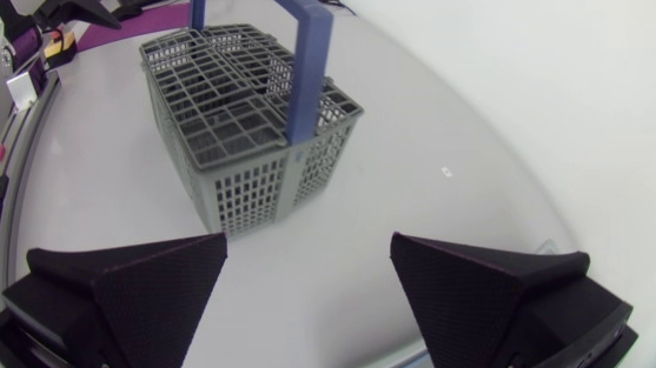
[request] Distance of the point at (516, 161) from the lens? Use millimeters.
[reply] Somewhere near 494 mm.
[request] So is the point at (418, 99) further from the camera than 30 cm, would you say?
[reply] yes
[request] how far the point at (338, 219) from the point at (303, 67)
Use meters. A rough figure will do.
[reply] approx 0.19 m
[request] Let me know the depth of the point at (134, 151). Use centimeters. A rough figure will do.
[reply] Roughly 27 cm.
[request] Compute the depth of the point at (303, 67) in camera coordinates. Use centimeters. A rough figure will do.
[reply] The depth is 13 cm.
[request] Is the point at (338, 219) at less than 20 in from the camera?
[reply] yes
